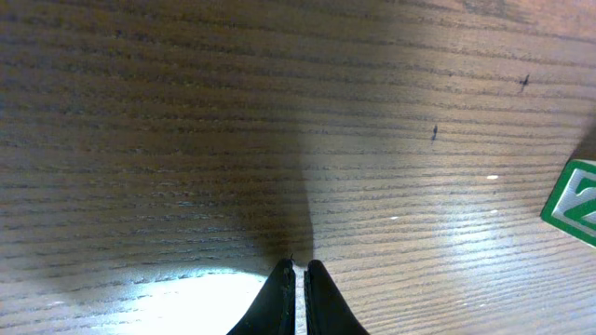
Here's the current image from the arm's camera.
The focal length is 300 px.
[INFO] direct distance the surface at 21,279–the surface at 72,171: 3 cm
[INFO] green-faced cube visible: yes
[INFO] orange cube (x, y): not in this picture
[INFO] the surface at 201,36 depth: 7 cm
